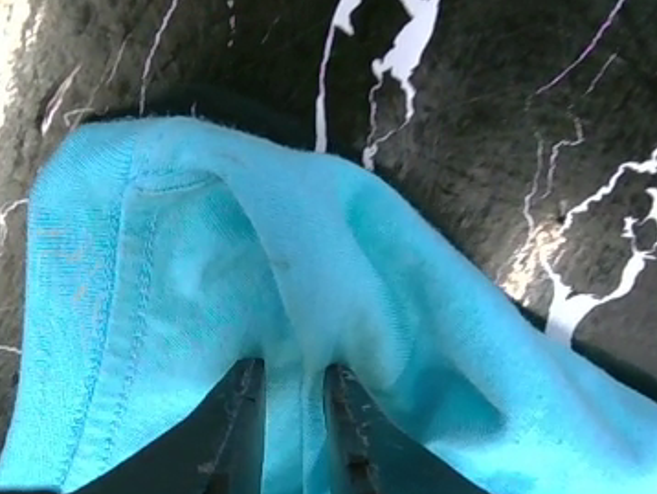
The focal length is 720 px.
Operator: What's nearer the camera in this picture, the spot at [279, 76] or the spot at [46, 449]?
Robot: spot at [279, 76]
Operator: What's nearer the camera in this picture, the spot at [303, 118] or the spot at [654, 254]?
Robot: spot at [303, 118]
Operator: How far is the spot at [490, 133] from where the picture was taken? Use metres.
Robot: 0.138
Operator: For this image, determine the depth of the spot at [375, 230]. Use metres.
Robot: 0.139
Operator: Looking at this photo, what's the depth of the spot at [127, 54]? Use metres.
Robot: 0.124
